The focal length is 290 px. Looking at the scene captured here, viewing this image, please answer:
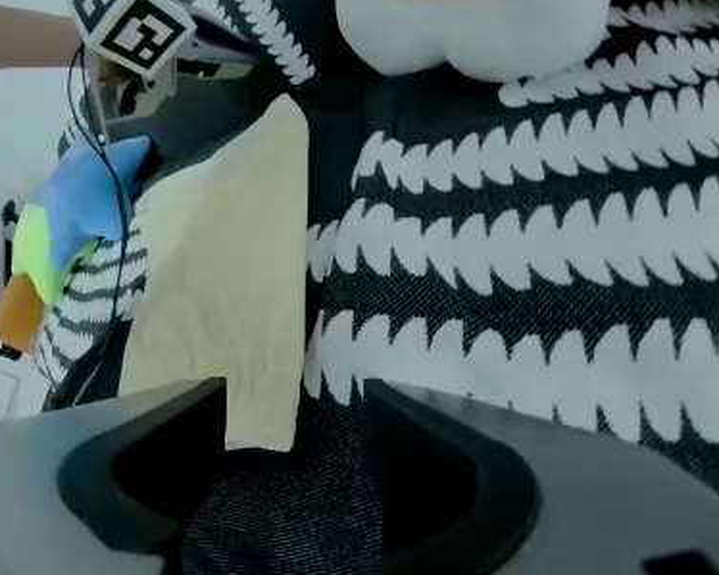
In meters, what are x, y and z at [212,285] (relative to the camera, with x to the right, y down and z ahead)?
(-0.113, 0.001, 0.207)

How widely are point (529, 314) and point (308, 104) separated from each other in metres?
0.33

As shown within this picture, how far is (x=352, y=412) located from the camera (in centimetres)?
13.6

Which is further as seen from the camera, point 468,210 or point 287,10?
point 287,10

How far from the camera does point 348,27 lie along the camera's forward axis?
0.760 feet

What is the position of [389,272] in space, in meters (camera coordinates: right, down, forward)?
(0.015, -0.008, 0.148)

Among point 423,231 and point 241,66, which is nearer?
point 423,231

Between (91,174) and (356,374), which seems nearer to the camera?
(356,374)

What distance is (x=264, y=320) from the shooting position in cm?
17.4

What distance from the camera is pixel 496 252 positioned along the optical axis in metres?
0.14

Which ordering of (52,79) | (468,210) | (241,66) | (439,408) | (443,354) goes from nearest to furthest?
(439,408) < (443,354) < (468,210) < (241,66) < (52,79)

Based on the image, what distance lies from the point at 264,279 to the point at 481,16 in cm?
23.3

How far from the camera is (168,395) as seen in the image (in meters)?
0.07

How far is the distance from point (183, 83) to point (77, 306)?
483mm

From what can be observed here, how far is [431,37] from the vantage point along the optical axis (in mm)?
185

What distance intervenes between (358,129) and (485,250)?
15.6 centimetres

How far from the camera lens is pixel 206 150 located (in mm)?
422

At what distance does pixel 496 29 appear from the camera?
0.14 meters

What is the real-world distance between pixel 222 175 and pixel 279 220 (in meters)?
0.15

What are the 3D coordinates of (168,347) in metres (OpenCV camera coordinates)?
(-0.150, 0.054, 0.202)

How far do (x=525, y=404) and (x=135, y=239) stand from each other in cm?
55.3

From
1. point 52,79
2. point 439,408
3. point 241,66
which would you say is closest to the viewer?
point 439,408

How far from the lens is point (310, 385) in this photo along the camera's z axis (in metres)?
0.15
